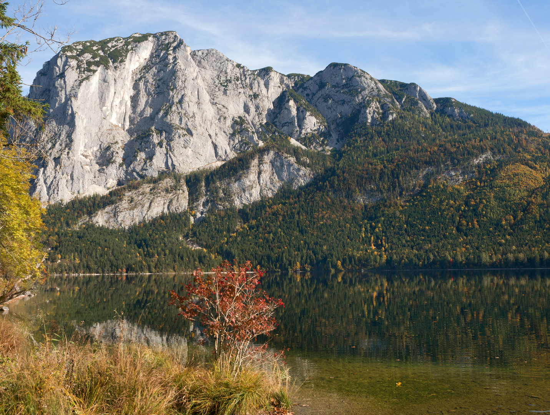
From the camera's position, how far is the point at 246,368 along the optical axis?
12469mm

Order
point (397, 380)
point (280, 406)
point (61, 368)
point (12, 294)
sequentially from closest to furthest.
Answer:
point (61, 368), point (280, 406), point (397, 380), point (12, 294)

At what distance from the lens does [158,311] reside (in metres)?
47.7

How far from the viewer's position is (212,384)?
10.7 metres

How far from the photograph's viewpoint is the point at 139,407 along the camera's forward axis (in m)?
8.70

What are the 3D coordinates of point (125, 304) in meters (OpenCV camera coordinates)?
(-22.03, 14.21, 56.09)

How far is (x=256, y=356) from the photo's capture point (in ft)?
60.8

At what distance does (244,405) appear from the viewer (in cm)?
1041

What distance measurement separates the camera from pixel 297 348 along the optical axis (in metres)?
27.4

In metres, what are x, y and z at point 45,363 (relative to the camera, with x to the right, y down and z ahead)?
(-5.29, 3.59, 8.79)

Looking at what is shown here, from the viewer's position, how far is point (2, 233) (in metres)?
25.9

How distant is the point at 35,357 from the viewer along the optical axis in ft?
31.2

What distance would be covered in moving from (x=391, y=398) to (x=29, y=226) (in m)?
30.2

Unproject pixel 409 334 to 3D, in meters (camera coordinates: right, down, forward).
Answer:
(11.10, 10.45, 31.41)

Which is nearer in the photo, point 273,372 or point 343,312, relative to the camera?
point 273,372

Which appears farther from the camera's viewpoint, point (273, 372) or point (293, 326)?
point (293, 326)

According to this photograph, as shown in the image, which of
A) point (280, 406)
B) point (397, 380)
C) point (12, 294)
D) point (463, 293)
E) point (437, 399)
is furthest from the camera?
point (463, 293)

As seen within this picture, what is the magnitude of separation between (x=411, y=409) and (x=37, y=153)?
1729 cm

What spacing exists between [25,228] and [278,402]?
1149 inches

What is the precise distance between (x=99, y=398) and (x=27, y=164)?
25.7 metres

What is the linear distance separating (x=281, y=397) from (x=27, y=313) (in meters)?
43.4

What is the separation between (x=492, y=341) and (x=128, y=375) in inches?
1069

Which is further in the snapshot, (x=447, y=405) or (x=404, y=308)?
(x=404, y=308)
